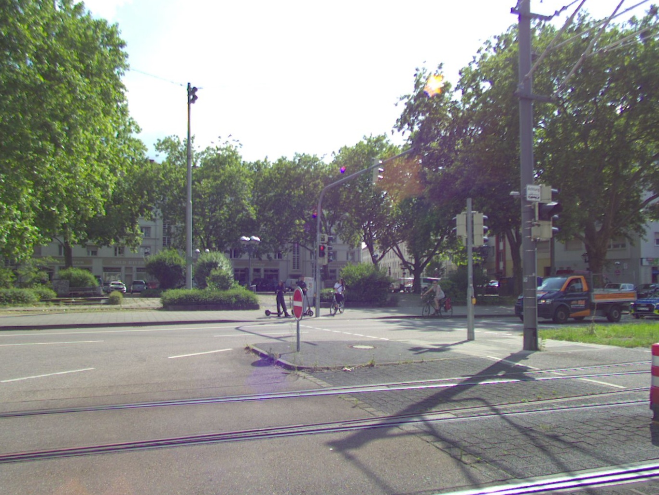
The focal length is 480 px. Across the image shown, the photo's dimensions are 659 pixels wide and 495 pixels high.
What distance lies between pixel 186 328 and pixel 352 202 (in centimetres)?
4454

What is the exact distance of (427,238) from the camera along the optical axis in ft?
157

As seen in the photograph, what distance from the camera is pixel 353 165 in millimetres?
54155

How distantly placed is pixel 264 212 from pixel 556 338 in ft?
155

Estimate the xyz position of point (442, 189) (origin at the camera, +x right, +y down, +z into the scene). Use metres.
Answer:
(8.22, -4.16, 36.71)

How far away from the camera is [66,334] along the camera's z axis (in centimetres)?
1520

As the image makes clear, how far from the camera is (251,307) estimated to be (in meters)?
24.3

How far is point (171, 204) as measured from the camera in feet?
201

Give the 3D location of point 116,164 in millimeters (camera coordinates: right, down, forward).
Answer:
(-22874, -8690, 49754)

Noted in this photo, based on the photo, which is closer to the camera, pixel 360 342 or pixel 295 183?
pixel 360 342

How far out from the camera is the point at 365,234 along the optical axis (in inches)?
2580

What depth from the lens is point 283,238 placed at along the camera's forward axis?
6299cm

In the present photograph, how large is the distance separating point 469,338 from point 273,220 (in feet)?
163

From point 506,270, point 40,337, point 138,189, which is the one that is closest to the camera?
point 40,337

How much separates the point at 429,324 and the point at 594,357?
32.2 ft

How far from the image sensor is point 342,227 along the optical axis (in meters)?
73.2

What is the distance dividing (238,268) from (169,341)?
65.7 metres

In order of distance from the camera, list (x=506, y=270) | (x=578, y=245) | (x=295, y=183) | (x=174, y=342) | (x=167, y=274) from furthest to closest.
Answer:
(x=506, y=270) → (x=578, y=245) → (x=295, y=183) → (x=167, y=274) → (x=174, y=342)

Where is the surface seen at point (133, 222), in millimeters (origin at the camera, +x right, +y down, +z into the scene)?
(-22928, -2876, 54417)

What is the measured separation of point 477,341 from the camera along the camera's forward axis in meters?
12.2

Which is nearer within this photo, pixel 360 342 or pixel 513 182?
pixel 360 342

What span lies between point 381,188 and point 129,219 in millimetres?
27552
